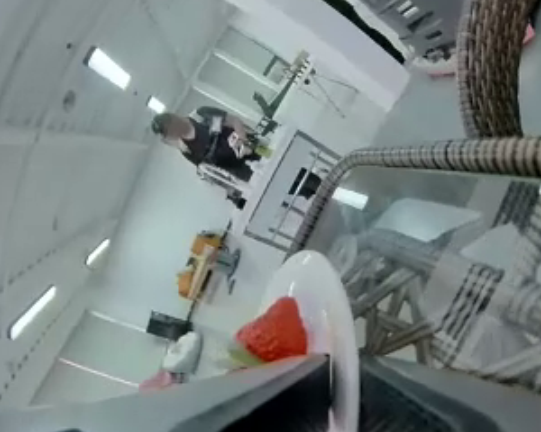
Could you work out the distance between the strawberry at (275,332) and pixel (188,40)? (in meters)
5.56 meters
Which of the strawberry at (275,332) and pixel (282,213) is at the front, depth-wise?
The strawberry at (275,332)
Estimate the real-world distance between pixel (249,195) and pixel (284,161). (in meters)
0.26 meters
What's the distance to pixel (188,40) from the camera position? (in meters)
4.46 meters
